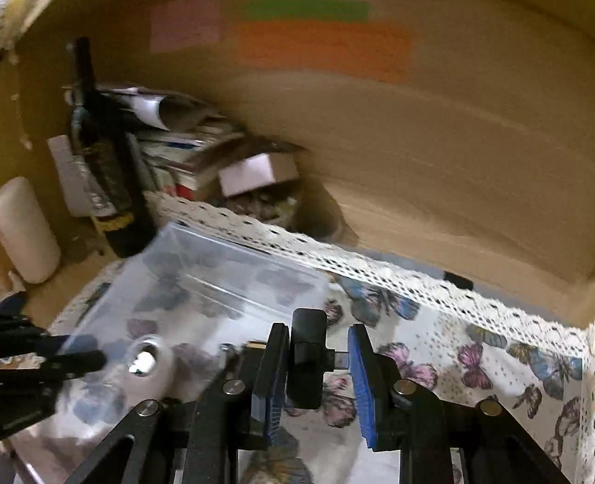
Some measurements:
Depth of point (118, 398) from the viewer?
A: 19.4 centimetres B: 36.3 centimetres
A
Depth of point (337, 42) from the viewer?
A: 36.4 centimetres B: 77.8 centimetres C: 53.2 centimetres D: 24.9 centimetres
D
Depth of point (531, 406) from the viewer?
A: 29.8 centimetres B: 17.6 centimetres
B
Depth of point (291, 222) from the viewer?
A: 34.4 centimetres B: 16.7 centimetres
A
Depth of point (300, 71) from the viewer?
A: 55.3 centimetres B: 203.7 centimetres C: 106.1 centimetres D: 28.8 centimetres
D
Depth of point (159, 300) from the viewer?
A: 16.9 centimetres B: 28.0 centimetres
B
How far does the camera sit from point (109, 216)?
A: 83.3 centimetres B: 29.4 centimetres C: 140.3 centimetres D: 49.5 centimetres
B
